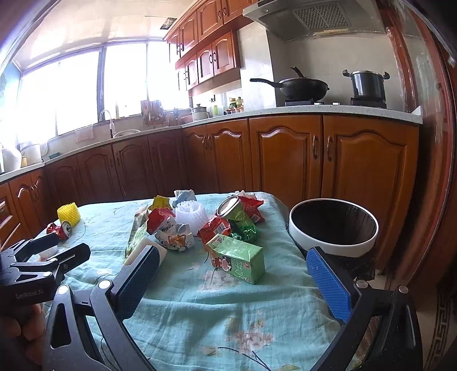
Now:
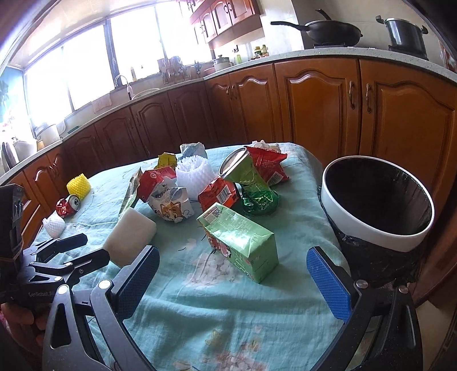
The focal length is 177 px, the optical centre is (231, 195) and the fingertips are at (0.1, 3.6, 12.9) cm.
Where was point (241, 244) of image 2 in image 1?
[243, 256]
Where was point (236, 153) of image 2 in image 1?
[229, 200]
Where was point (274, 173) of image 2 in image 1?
[253, 215]
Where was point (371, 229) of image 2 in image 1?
[329, 245]
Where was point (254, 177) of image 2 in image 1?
[244, 216]
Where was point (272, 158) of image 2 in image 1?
[252, 204]
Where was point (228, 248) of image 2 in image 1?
[230, 263]
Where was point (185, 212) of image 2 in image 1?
[188, 243]
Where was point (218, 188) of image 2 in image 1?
[215, 225]
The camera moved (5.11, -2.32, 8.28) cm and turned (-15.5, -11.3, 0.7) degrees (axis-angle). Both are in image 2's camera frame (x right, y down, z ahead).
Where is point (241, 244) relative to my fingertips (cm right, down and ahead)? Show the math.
Same point in image 1: (243, 256)
Lens distortion: small
With the camera's turn undone = (243, 256) rotated by (15.5, 11.3, -0.7) degrees = (278, 206)
Parallax in y = 206 - 244 = -38 px
Pixels from centre = 206 - 195 = 11 px
Depth = (focal length * move down - pixels from centre * move ahead) / parallax = (177 * (-2.32) - 11 * 8.28) / (-38) = (-410.64 - 91.08) / (-38) = -501.72 / (-38) = 13.2 cm
Right of the camera: about 0.7 cm
Down from the camera: about 3.8 cm
Offset = (right, down, depth) - fingertips = (0.7, 3.8, 13.2) - (0.1, 3.6, 12.9) = (0.6, 0.2, 0.3) cm
Between the fingers? yes
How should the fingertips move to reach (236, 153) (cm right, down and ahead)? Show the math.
Same point in image 1: (229, 200)
Lens distortion: small
With the camera's turn undone = (229, 200) rotated by (15.5, 11.3, -0.7) degrees = (265, 151)
Parallax in x = 265 - 236 = 29 px
Pixels from centre = 265 - 231 = 34 px
Depth = (focal length * move right - pixels from centre * move ahead) / parallax = (177 * 5.11 - 34 * 8.28) / 29 = (904.47 - 281.52) / 29 = 622.95 / 29 = 21.5 cm
Right of the camera = (x - centre x) * depth / focal length = (236 - 231) * 21.5 / 177 = 0.6 cm
Down from the camera = (y - centre y) * depth / focal length = (153 - 195) * 21.5 / 177 = -5.1 cm
Offset = (right, down, depth) - fingertips = (0.6, -5.1, 21.5) - (0.1, 3.6, 12.9) = (0.5, -8.7, 8.6) cm
Between the fingers? no
